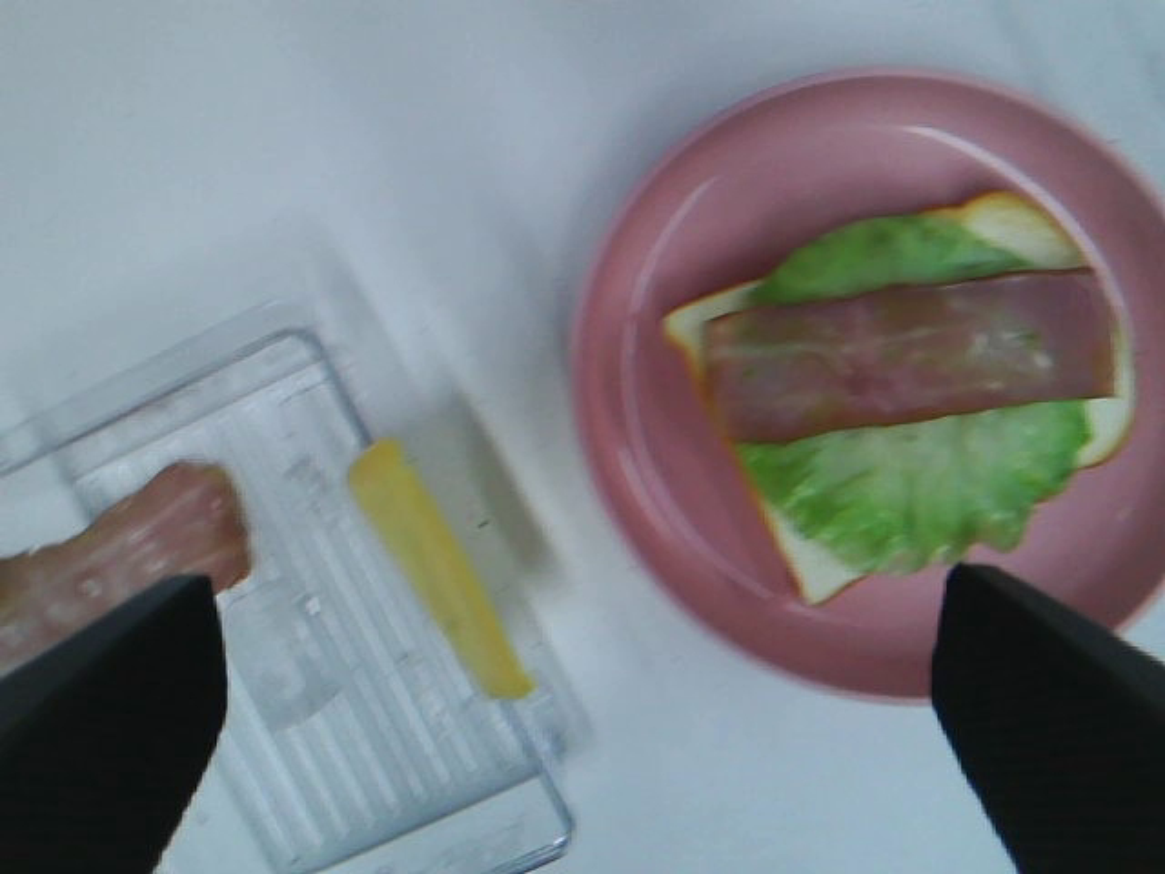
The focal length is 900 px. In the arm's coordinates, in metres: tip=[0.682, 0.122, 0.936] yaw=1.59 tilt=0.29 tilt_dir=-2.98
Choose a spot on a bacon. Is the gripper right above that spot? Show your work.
Bacon: at (903, 354)
Going straight down, the gripper lands at: (589, 451)
Error right in the image ≈ 0.099 m
Error up in the image ≈ 0.035 m
Image right, in the arm's axes = (cos(yaw), sin(yaw)) = (cos(1.59), sin(1.59)) = (-0.019, 1.000)
Image up, in the arm's axes = (-sin(yaw), cos(yaw)) = (-1.000, -0.019)
Move = error right × image right + error up × image up = 0.099 × (-0.019, 1.000) + 0.035 × (-1.000, -0.019) = (-0.037, 0.098) m
Goal = tip + move = (0.682, 0.122) + (-0.037, 0.098) = (0.645, 0.220) m
Distance to move = √((-0.037)² + 0.098²) = 0.105 m
Lined up (within 0.02 m)? 0.105 ≥ 0.02, so no
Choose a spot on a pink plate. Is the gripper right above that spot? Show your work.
Pink plate: at (820, 153)
Going straight down, the gripper lands at: (589, 451)
Error right in the image ≈ 0.077 m
Error up in the image ≈ 0.103 m
Image right, in the arm's axes = (cos(yaw), sin(yaw)) = (cos(1.59), sin(1.59)) = (-0.019, 1.000)
Image up, in the arm's axes = (-sin(yaw), cos(yaw)) = (-1.000, -0.019)
Move = error right × image right + error up × image up = 0.077 × (-0.019, 1.000) + 0.103 × (-1.000, -0.019) = (-0.104, 0.075) m
Goal = tip + move = (0.682, 0.122) + (-0.104, 0.075) = (0.578, 0.197) m
Distance to move = √((-0.104)² + 0.075²) = 0.128 m
Lined up (within 0.02 m)? 0.128 ≥ 0.02, so no
